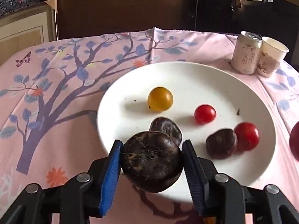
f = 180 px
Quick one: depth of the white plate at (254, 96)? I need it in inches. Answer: It's about 10.3 inches away.
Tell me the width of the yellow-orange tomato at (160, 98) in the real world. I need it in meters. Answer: Around 0.038 meters, I'd say.
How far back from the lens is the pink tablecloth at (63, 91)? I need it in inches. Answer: Somewhere near 11.9 inches.
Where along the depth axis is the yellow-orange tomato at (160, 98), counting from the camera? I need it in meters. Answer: Estimated at 0.247 meters.
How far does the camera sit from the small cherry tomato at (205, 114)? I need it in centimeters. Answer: Depth: 23.5 centimeters.
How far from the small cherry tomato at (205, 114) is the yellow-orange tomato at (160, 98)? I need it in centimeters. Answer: I'd say 6.6 centimeters.
